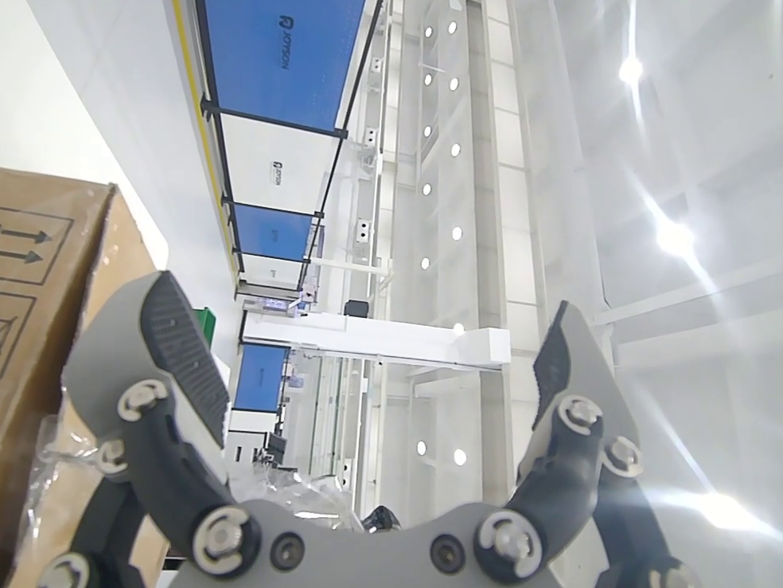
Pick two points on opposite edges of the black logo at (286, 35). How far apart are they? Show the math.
True size ≈ 33.4 cm
Edge pixels: (286, 15), (286, 69)
Size in pixels = 69 - 15 = 54 px
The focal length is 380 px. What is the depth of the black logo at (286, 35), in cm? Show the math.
Distance = focal length × true size / size in pixels = 380 × 33.4 / 54 = 235.0 cm
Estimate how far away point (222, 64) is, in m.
2.571
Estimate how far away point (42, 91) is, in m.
0.326
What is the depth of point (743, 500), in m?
2.866
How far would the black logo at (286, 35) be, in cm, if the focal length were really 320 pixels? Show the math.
Distance = focal length × true size / size in pixels = 320 × 33.4 / 54 = 197.9 cm
